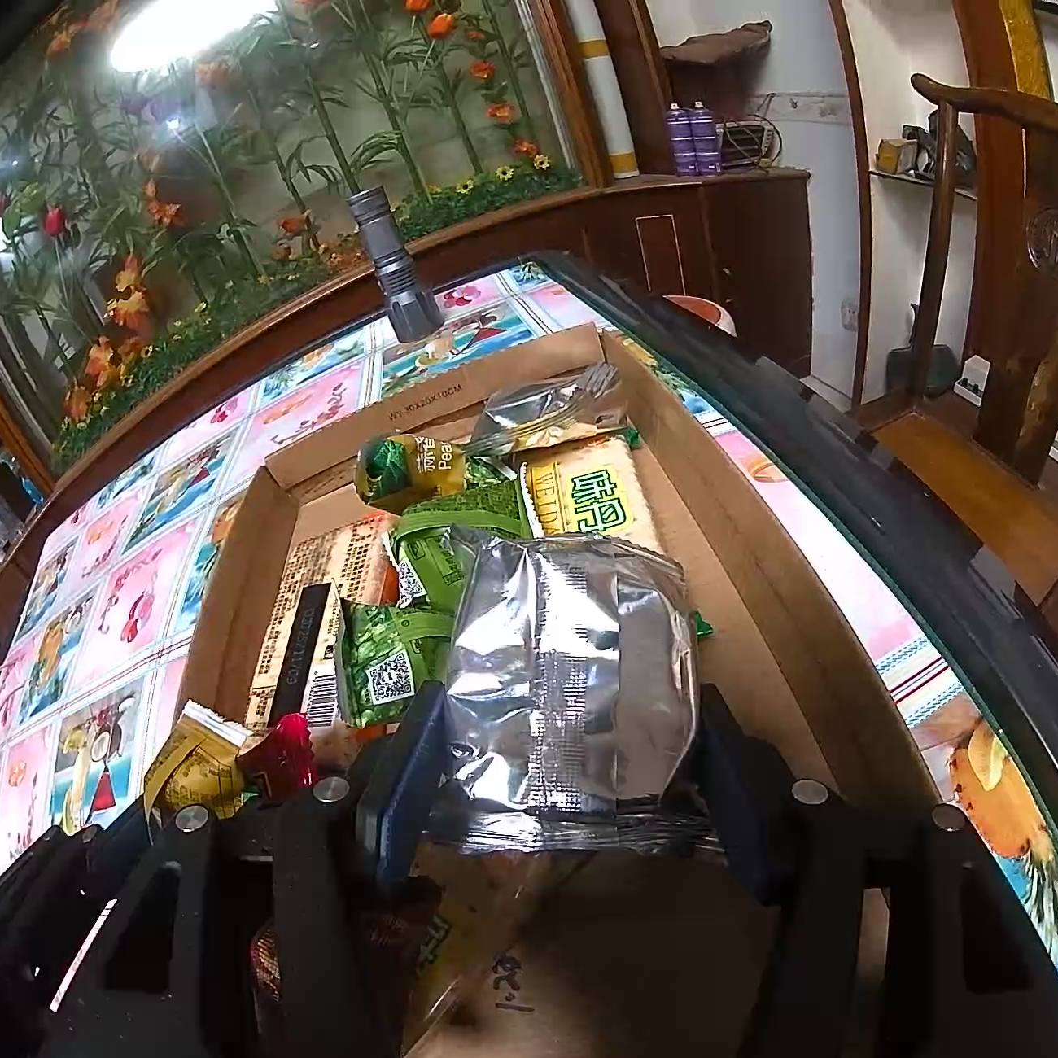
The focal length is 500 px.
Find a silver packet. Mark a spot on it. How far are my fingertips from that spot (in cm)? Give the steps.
Where the fingertips would meet: at (568, 700), depth ≈ 12.9 cm
Silver packet: at (583, 405), depth ≈ 18.0 cm
Ahead = object depth - fingertip depth = 18.0 - 12.9 = 5.1 cm
Right of the fingertips ≈ 0.6 cm
Down from the fingertips ≈ -9.5 cm
Distance = √(ahead² + right² + down²) = √(5.1² + 0.6² + (-9.5)²) = 10.8 cm
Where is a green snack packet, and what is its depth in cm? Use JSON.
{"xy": [393, 648], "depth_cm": 12.8}
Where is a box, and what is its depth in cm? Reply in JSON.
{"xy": [796, 677], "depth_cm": 13.0}
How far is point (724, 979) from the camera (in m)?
0.086
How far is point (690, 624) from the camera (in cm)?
12.0
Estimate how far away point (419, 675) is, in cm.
12.6
